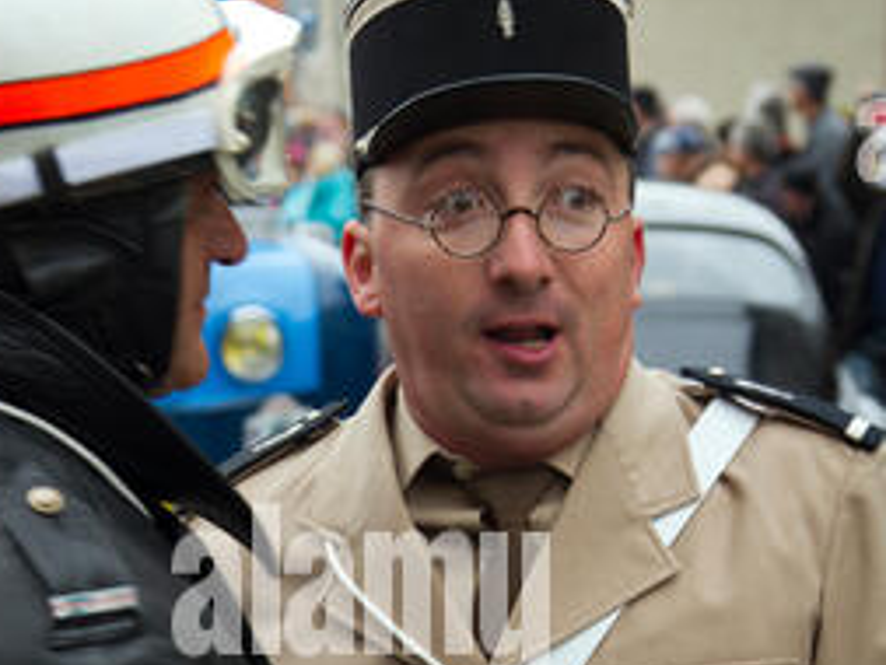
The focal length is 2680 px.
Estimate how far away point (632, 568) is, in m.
1.485
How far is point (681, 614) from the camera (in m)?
1.480
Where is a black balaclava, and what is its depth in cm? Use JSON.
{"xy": [78, 264], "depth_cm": 124.7}
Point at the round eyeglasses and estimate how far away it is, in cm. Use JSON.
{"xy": [488, 218], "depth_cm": 150.1}
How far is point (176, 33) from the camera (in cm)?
125.5
